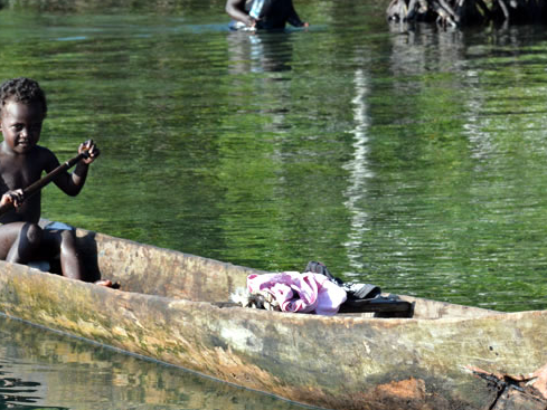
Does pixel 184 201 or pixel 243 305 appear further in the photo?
pixel 184 201

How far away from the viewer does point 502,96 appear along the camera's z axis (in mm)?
24886

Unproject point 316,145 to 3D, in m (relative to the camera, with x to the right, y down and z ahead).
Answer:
(0.30, -0.42, 20.53)

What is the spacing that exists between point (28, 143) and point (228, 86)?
13.6 metres

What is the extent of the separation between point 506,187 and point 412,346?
8.34 meters

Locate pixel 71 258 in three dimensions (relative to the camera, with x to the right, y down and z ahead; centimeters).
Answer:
(-92, 24, 1304)

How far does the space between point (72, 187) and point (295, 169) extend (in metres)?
5.56

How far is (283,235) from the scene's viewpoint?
50.1 feet

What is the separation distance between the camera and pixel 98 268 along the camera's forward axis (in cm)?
1372

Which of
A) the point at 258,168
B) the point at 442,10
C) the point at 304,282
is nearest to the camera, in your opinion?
the point at 304,282

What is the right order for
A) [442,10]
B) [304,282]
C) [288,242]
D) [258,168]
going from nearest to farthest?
[304,282] < [288,242] < [258,168] < [442,10]

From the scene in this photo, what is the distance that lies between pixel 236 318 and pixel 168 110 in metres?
14.2

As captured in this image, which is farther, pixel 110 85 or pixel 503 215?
pixel 110 85

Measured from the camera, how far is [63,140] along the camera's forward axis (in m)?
21.1

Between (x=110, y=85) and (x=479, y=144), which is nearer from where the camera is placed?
(x=479, y=144)

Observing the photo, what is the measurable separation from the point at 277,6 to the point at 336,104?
32.2ft

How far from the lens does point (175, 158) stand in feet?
65.2

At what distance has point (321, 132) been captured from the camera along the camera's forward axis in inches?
854

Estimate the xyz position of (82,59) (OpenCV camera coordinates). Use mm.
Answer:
(-2079, -1581, 31201)

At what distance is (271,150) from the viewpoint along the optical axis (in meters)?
20.2

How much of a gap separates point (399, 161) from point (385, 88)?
6784 mm

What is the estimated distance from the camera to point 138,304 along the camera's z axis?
11031 mm

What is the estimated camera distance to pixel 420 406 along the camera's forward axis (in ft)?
30.9
